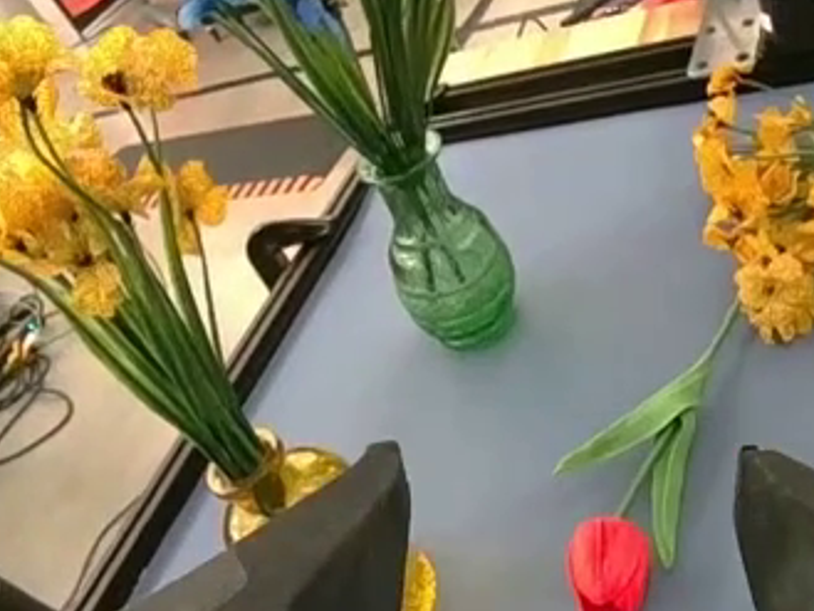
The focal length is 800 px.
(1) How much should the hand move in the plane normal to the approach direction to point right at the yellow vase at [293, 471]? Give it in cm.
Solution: To line the gripper up with the yellow vase at [293, 471] in its own frame, it should move 9.7 centimetres to the left and 10.8 centimetres down.
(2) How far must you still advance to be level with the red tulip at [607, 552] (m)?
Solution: Measured along the approach axis, the fingertips are short of the red tulip at [607, 552] by 0.194 metres.
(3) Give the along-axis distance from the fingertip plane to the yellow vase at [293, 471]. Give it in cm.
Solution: In the gripper's forward direction, the gap from the tips to the yellow vase at [293, 471] measures 19.6 centimetres.
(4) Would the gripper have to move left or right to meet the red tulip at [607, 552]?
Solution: In this image, the red tulip at [607, 552] sits on the gripper's right.
